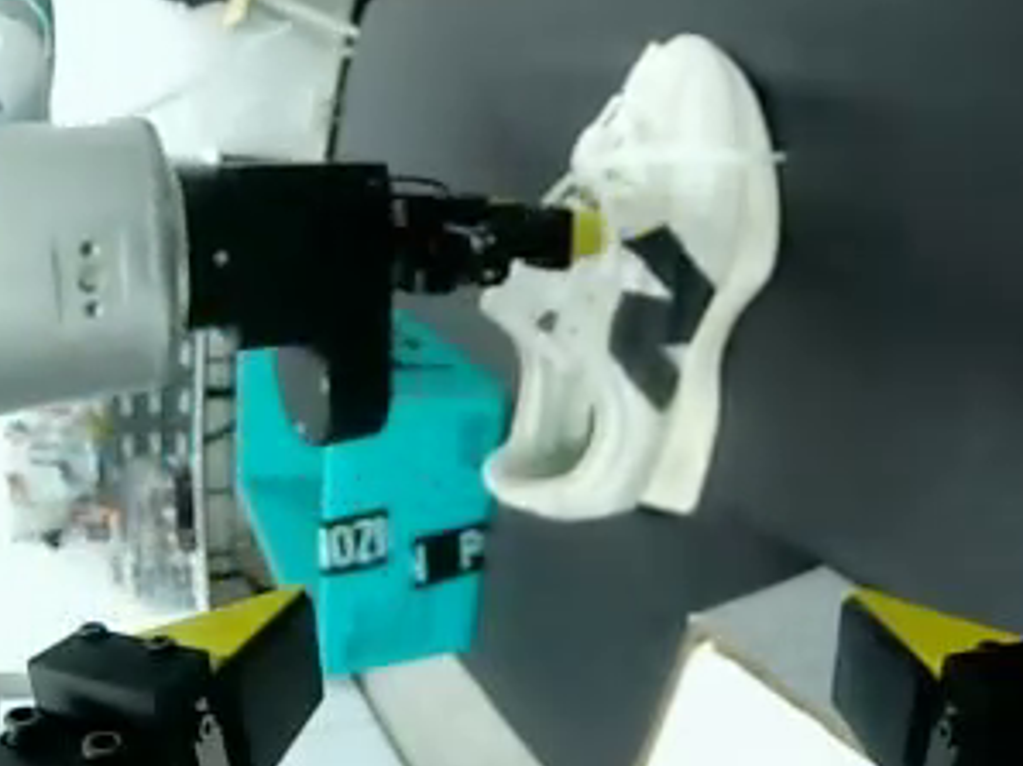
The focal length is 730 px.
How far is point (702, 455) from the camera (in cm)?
41.9
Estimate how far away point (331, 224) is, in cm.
24.3
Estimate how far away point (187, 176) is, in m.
0.219
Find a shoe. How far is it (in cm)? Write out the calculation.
Location: (623, 334)
Edges: (552, 515), (706, 38)
Apparent size = sqrt((706 - 552)**2 + (515 - 38)**2) = 501 px
True size ~ 28.2 cm
Distance = focal length * true size / apparent size = 730 * 28.2 / 501 = 41.1 cm
